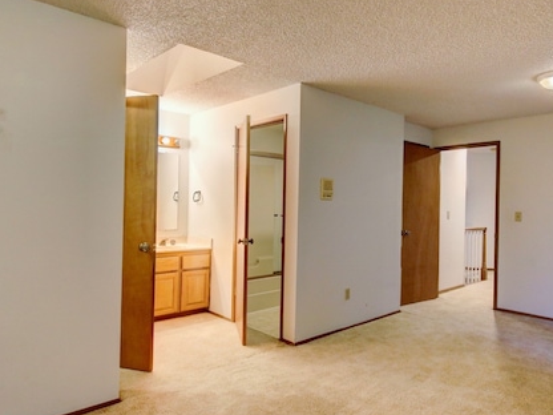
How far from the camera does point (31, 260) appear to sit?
223cm

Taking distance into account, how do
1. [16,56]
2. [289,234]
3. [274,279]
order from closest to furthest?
1. [16,56]
2. [289,234]
3. [274,279]

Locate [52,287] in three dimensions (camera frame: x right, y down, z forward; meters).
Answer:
(-1.26, 0.45, 2.31)

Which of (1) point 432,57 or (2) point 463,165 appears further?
(2) point 463,165

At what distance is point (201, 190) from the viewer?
16.0 ft

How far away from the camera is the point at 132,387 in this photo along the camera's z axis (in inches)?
108

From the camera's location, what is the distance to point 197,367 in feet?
10.1

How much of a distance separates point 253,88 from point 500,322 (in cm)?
363

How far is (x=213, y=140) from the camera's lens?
466 centimetres

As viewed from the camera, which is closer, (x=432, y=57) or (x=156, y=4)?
(x=156, y=4)

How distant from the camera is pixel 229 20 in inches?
93.1

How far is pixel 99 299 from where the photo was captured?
248 cm

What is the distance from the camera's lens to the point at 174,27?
248 centimetres

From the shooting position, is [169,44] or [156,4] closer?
[156,4]

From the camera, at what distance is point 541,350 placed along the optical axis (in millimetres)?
3454

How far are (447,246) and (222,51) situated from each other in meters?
4.48

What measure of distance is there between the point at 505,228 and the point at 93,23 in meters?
4.75

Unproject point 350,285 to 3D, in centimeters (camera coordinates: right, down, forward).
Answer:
(76, 79, 405)

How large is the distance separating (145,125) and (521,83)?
314 cm

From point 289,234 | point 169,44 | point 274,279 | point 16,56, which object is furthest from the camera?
point 274,279

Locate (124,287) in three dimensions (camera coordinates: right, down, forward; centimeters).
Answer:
(-113, 60, 302)

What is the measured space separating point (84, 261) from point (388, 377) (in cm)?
222

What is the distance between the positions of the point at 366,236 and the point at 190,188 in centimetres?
225
